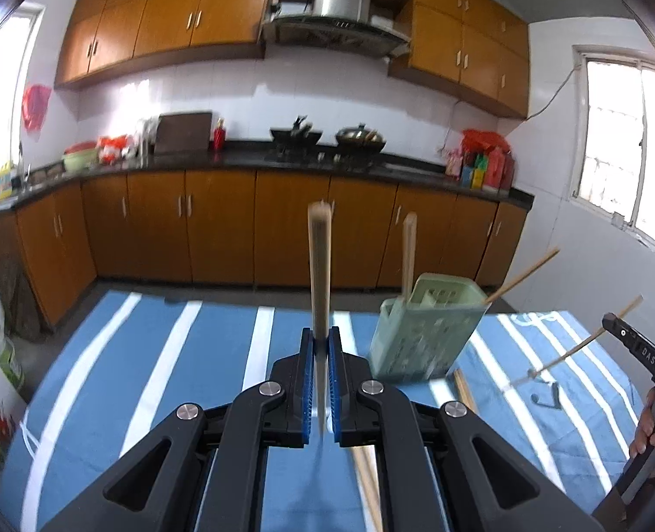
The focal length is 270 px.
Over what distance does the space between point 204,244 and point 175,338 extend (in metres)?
1.13

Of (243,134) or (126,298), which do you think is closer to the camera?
(126,298)

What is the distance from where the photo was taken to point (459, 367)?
378 mm

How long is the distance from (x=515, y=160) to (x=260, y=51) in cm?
205.0

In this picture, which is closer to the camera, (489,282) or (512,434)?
(512,434)

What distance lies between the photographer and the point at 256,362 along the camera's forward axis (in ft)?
1.14

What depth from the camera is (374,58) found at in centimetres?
147.3

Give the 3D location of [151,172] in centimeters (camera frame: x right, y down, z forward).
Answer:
(-91.1, -48.8, 111.5)

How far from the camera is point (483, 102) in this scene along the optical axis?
4.992 ft

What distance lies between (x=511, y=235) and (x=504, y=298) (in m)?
0.54

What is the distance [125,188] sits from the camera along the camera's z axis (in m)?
1.11

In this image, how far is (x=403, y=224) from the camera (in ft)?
4.91

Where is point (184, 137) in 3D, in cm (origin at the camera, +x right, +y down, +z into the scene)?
(-96.2, -87.3, 147.8)

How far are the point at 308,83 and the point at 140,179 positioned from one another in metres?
1.23

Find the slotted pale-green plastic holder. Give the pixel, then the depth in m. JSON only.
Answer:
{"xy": [426, 333], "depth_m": 0.297}

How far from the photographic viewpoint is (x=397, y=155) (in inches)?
72.19

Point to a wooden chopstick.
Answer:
[319,264]

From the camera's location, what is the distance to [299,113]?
1.60 m

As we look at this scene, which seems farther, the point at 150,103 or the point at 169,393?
the point at 150,103
